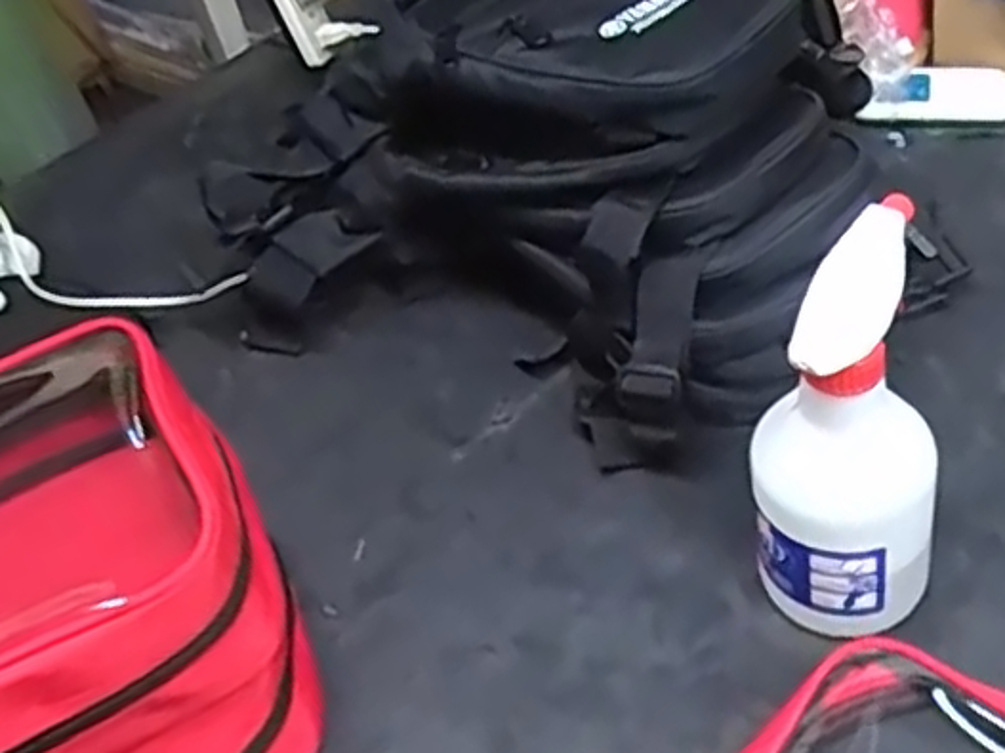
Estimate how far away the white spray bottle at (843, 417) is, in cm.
46.0
